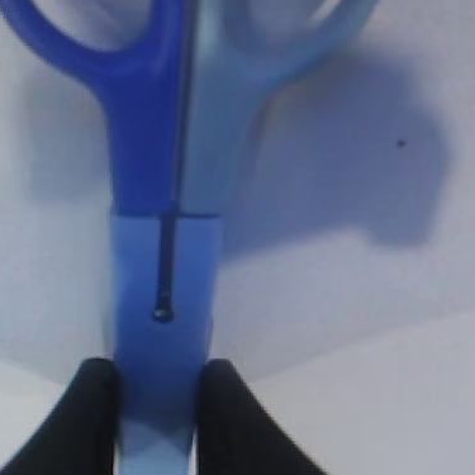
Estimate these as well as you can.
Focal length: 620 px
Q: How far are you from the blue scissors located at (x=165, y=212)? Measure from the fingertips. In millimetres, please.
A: 44 millimetres.
